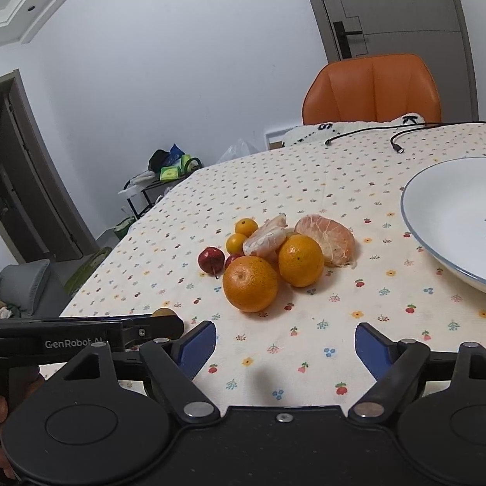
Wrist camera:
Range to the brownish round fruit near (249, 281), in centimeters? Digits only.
20.5

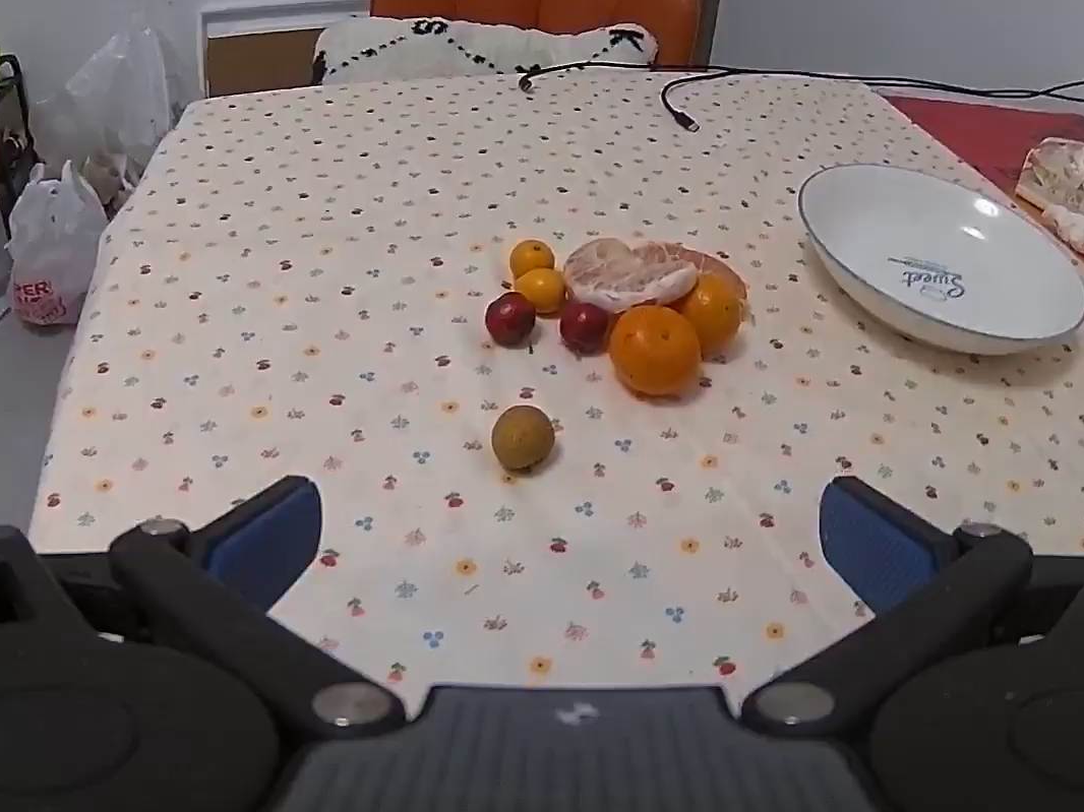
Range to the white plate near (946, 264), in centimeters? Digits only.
48.6

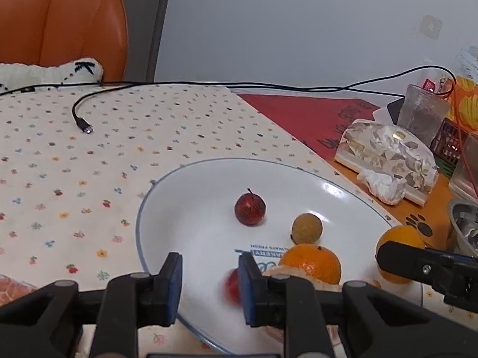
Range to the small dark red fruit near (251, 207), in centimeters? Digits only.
27.6

